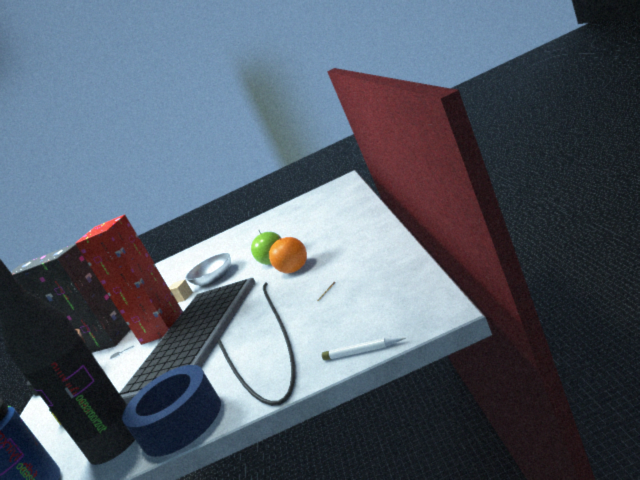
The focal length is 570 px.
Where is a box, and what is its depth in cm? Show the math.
Location: (130, 278)
Edges: (108, 294), (155, 265)
Span in pixels = √((155 - 108)² + (294 - 265)²) = 55 px
Real span ≈ 9.3 cm
Distance = focal length · real span / span in pixels = 570 · 9.3 / 55 = 96.4 cm
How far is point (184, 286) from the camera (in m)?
1.146
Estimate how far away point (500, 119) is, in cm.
370.1
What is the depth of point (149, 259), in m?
1.027
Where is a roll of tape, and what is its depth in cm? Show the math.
Location: (176, 418)
Edges: (134, 436), (211, 385)
Span in pixels = √((211 - 134)² + (436 - 385)²) = 92 px
Real span ≈ 10.6 cm
Distance = focal length · real span / span in pixels = 570 · 10.6 / 92 = 65.7 cm
